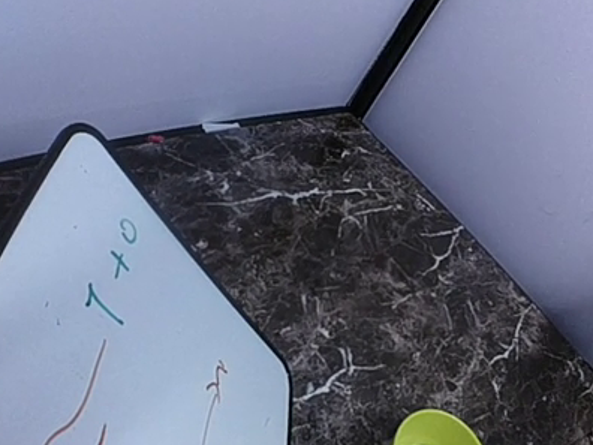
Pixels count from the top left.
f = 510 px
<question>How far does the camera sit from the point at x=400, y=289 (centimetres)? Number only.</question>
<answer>64.8</answer>
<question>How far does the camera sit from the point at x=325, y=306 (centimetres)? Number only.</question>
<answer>57.4</answer>
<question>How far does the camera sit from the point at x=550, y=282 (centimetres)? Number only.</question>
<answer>81.0</answer>
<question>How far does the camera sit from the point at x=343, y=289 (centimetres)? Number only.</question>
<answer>60.5</answer>
